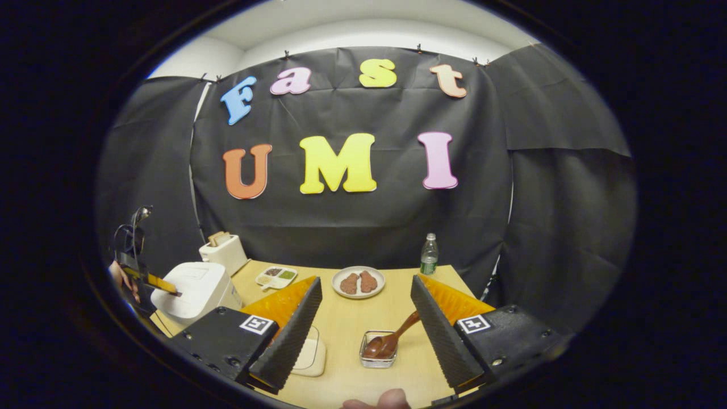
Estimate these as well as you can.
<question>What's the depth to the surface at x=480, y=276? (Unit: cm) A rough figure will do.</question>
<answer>~88 centimetres</answer>
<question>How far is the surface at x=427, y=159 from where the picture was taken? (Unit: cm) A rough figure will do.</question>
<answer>~79 centimetres</answer>
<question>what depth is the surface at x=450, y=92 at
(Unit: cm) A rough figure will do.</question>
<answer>~74 centimetres</answer>
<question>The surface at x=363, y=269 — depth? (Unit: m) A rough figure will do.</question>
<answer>~0.73 metres</answer>
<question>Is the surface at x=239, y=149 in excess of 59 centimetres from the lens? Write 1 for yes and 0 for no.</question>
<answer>1</answer>
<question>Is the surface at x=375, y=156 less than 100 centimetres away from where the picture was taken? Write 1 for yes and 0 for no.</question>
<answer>1</answer>
